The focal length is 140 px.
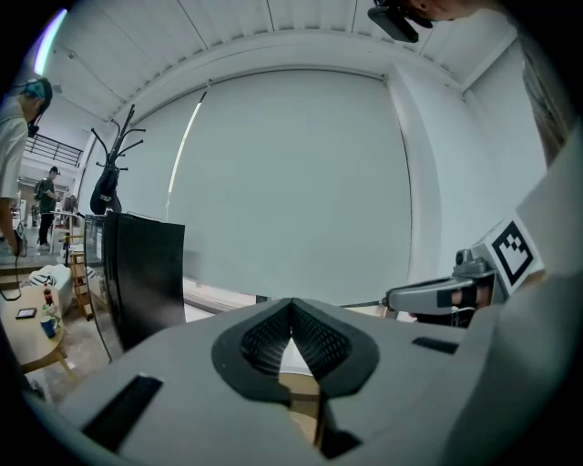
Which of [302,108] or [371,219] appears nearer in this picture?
[371,219]

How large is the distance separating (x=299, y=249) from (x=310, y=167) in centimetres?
50.0

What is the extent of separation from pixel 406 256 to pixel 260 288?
36.59 inches

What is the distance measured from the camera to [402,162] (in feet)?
2.410

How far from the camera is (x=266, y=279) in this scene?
77.2 centimetres

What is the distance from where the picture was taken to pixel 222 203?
0.821m

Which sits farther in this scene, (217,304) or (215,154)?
(217,304)

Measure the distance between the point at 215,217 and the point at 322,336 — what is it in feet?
3.044

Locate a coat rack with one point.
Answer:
(114, 174)

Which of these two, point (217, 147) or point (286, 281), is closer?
point (286, 281)

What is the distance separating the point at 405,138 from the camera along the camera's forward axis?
73.4 centimetres

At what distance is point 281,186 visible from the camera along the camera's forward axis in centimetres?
79.0

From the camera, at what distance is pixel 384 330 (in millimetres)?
49

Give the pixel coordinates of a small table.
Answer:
(36, 329)

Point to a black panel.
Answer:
[141,274]

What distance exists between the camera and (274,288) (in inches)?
30.12

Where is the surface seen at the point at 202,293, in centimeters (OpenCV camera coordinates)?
(-84.0, 58.2, 110.1)

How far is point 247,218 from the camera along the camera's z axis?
0.800m

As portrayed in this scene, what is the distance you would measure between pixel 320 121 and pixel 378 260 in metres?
0.992

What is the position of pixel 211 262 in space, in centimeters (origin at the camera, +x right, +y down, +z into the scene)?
(-52.0, 19.9, 81.0)
